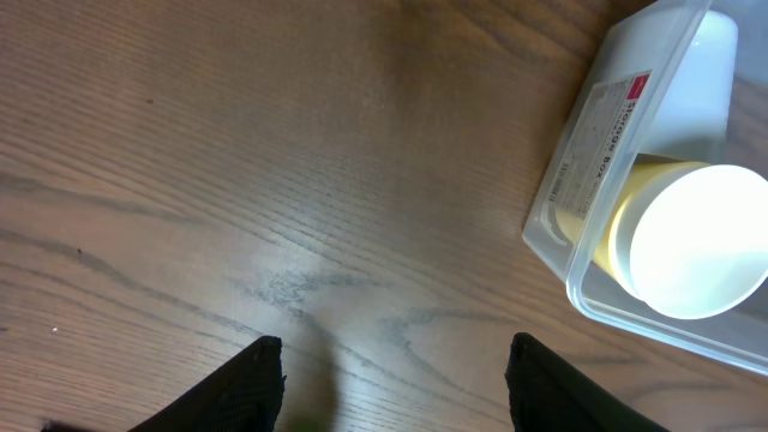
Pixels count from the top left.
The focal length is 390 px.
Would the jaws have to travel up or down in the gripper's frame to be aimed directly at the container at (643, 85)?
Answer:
Up
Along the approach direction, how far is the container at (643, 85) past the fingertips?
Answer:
5.1 in
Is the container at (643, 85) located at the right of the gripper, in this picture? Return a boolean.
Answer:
True
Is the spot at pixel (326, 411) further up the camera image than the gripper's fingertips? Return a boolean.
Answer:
False
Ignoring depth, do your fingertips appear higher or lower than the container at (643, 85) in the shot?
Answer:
Lower
